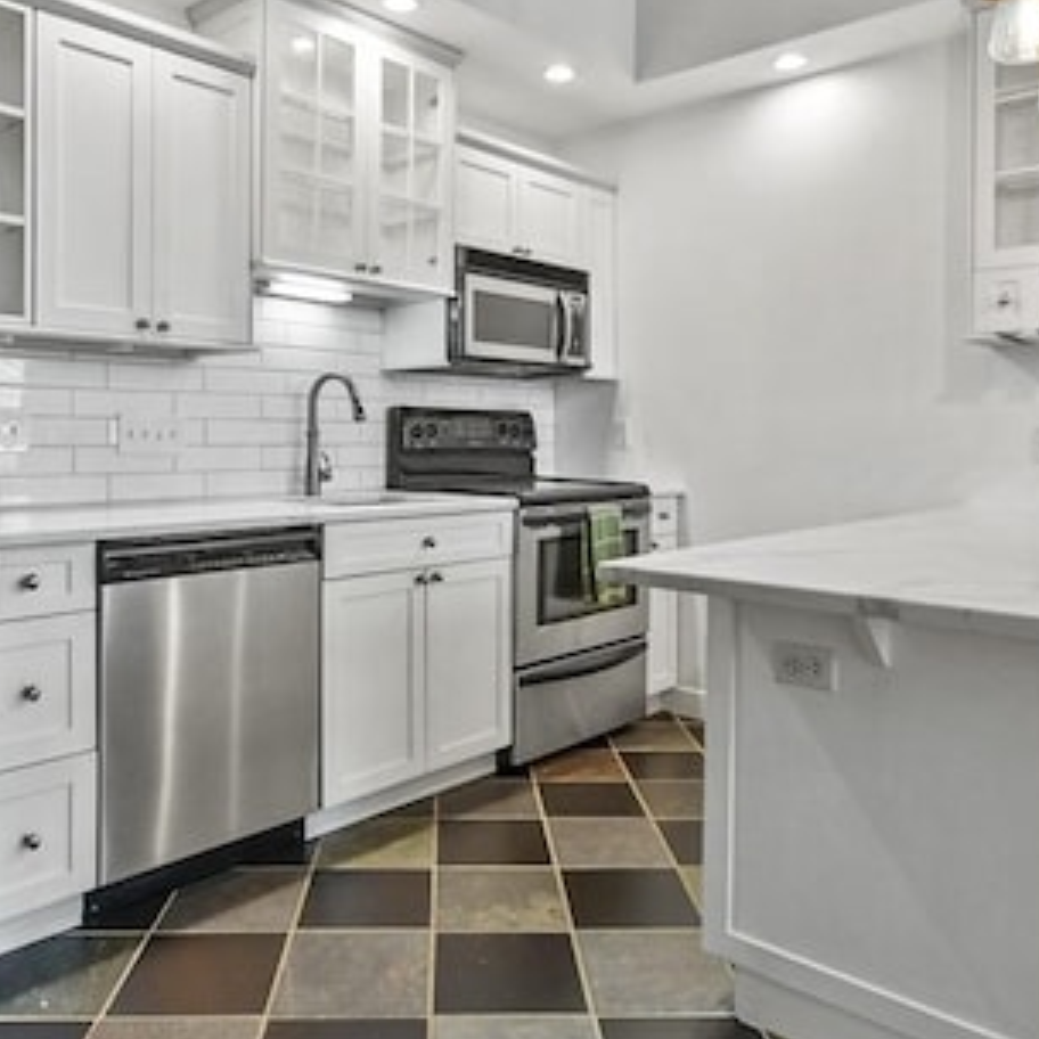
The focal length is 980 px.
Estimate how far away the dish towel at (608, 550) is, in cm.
345.2
